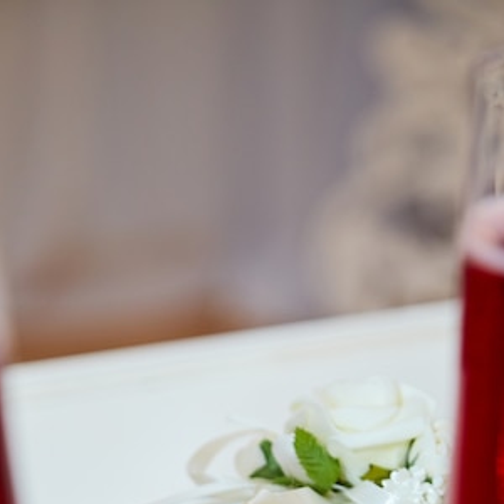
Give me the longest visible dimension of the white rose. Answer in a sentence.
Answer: The estimated length of the white rose is 4.2 centimeters.
